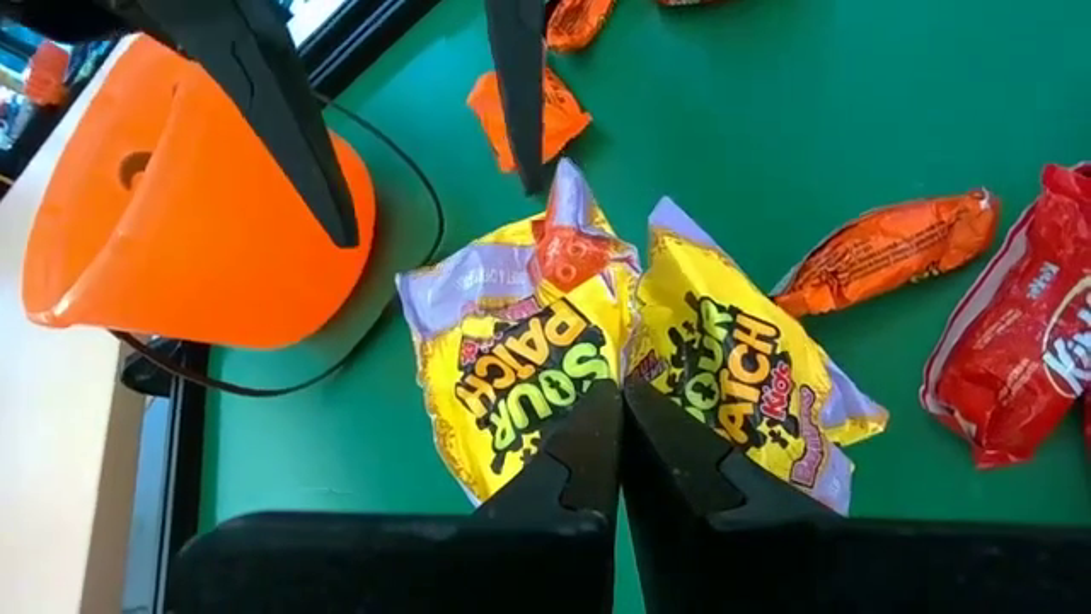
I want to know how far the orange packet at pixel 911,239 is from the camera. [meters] 0.168
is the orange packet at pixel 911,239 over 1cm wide Yep.
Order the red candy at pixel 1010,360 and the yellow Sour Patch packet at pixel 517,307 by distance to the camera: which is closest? yellow Sour Patch packet
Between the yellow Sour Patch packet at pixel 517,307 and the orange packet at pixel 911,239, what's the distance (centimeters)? 12.7
